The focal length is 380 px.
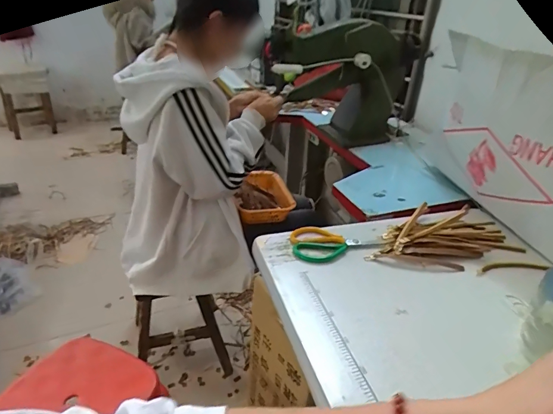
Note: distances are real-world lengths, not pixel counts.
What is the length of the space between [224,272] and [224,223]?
14.2 cm

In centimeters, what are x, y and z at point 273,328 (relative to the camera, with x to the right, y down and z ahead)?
(-0.6, 27.5, 87.1)

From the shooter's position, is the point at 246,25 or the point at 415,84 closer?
the point at 246,25

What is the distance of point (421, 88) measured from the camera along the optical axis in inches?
56.26

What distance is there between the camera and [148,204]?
1072 mm

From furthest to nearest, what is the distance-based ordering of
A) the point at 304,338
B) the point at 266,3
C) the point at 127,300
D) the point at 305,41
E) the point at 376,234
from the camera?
1. the point at 266,3
2. the point at 127,300
3. the point at 305,41
4. the point at 376,234
5. the point at 304,338

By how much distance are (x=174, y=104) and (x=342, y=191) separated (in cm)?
45.6

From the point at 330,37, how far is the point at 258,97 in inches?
9.77

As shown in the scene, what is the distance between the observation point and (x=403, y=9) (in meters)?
1.467

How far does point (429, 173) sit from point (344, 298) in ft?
2.037

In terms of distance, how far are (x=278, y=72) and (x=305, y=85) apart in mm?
124

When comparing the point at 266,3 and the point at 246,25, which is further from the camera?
the point at 266,3

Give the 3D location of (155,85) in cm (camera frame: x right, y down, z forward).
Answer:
(-27.2, -27.4, 86.2)

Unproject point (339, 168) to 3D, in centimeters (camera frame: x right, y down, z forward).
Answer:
(21.8, -13.4, 133.3)

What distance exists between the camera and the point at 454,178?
0.932m

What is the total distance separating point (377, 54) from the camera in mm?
1097

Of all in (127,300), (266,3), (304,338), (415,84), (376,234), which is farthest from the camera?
(266,3)

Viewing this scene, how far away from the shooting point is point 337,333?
54.2cm

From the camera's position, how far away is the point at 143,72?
862mm

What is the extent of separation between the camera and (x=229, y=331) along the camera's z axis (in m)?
1.502

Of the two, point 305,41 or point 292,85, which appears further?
point 292,85

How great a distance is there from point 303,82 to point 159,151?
49.3 cm

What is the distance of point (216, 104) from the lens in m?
0.867
